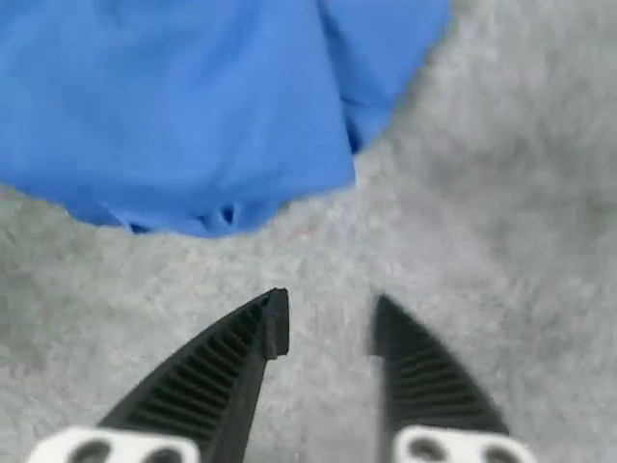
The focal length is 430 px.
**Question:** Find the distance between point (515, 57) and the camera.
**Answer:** Depth: 19.4 cm.

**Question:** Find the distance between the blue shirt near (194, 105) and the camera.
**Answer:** Depth: 18.1 cm.

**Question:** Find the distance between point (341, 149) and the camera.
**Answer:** Depth: 19.0 cm.

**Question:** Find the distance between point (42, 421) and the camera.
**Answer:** Depth: 23.9 cm.

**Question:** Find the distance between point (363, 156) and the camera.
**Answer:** Depth: 20.4 cm.

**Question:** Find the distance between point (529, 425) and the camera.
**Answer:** Depth: 24.9 cm.

